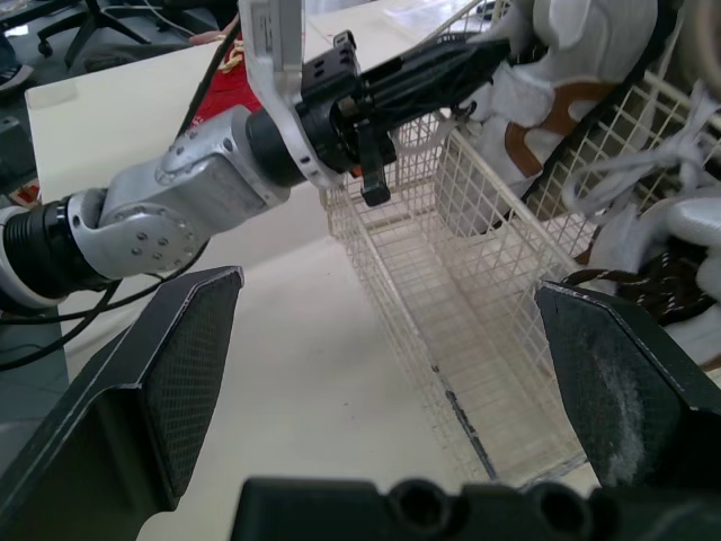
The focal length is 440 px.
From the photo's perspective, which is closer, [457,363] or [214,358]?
[214,358]

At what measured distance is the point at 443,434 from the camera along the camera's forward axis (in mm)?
272

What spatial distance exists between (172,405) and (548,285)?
8.0 cm

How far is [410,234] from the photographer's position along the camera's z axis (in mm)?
374

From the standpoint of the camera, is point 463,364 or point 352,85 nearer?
point 352,85

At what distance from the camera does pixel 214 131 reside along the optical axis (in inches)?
8.93

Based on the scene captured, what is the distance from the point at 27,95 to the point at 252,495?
0.727 meters

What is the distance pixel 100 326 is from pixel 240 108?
0.660 ft

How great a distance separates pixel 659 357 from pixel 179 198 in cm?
22.3

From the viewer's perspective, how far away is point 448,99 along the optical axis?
0.739 feet

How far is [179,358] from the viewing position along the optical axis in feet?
0.228

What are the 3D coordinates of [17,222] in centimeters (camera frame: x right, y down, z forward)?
(-18.8, -2.6, 24.0)

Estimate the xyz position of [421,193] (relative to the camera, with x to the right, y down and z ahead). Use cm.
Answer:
(5.6, -6.9, 39.6)

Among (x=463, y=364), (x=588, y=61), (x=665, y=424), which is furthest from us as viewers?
(x=463, y=364)

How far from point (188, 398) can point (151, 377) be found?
0.013 m

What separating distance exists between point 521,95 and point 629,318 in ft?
0.628

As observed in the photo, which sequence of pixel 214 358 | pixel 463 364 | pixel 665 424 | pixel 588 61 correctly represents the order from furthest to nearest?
pixel 463 364 > pixel 588 61 > pixel 214 358 > pixel 665 424

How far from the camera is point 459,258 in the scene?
35.4cm

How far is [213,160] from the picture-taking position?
22.2 cm

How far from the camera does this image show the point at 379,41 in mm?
602

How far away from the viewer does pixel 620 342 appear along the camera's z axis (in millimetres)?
72

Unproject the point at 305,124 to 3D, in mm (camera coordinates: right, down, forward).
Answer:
(-27, -73, 220)

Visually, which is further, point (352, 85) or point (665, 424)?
point (352, 85)
